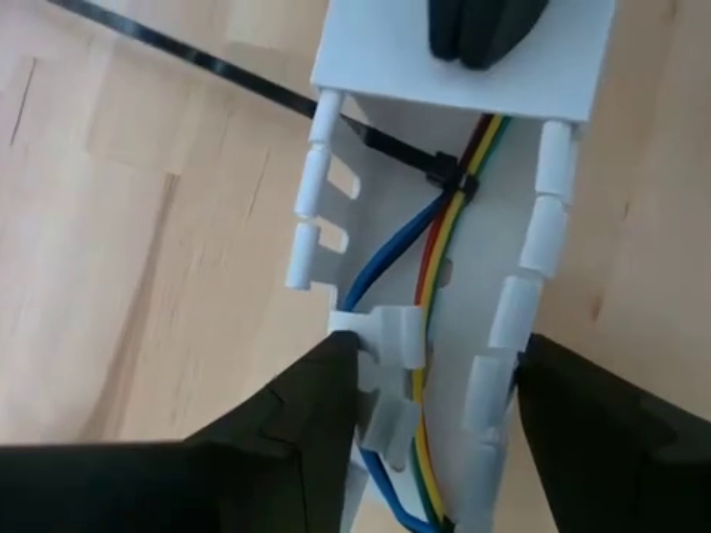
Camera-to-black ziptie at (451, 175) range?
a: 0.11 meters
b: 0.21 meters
a
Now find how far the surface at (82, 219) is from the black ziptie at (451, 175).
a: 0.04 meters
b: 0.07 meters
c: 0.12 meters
c
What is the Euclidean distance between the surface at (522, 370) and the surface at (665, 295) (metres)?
0.04 meters
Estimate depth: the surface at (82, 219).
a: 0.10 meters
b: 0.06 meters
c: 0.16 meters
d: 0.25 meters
c
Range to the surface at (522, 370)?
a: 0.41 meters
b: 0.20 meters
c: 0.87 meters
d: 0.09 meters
d
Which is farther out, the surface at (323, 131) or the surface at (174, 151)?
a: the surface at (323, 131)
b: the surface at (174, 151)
b
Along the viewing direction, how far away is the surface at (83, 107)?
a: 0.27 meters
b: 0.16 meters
b
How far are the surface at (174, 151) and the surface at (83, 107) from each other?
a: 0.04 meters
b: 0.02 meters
a
